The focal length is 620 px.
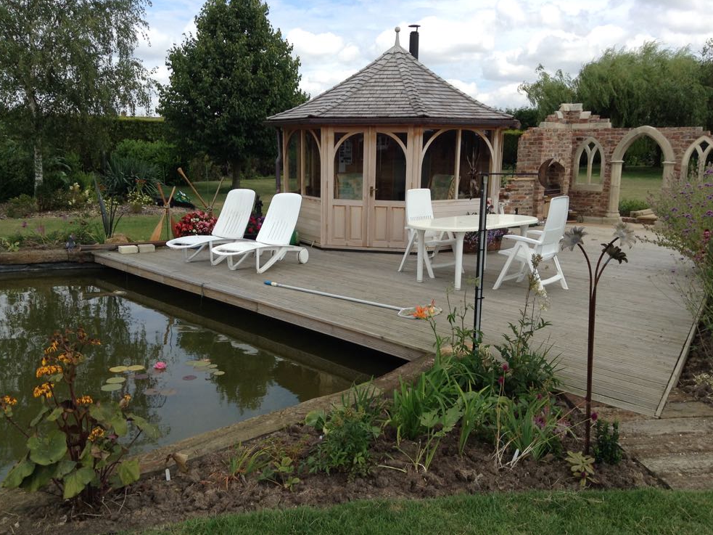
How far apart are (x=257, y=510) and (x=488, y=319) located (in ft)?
11.5

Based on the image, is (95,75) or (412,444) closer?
(412,444)

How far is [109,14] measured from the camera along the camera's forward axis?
15635 millimetres

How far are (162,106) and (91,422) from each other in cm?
1661

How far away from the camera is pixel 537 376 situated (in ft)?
12.9

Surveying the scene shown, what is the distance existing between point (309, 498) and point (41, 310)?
19.6 ft

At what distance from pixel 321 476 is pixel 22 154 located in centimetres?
1492

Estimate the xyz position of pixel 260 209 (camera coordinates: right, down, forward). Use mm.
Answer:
(-1631, -981, 10466)

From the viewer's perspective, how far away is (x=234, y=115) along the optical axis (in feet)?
57.9

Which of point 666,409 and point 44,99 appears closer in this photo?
point 666,409

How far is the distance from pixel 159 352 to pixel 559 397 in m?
3.91

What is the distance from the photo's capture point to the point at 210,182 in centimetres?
2220

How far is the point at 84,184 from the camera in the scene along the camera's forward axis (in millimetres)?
15888

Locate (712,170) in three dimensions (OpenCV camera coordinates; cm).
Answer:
(428, -117, 742)

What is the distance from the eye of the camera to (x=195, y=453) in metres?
3.39

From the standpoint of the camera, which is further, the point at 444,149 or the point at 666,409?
the point at 444,149

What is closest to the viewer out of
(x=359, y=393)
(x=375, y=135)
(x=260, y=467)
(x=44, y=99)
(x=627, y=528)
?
(x=627, y=528)

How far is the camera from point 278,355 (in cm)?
624

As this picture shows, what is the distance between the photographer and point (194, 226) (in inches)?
378

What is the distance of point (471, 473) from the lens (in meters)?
3.21

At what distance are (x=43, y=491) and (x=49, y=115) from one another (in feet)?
46.7

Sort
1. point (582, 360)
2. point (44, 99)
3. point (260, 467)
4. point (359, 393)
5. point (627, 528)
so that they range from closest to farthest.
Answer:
point (627, 528) < point (260, 467) < point (359, 393) < point (582, 360) < point (44, 99)

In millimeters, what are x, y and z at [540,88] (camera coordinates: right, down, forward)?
(8541, -8305, 28662)
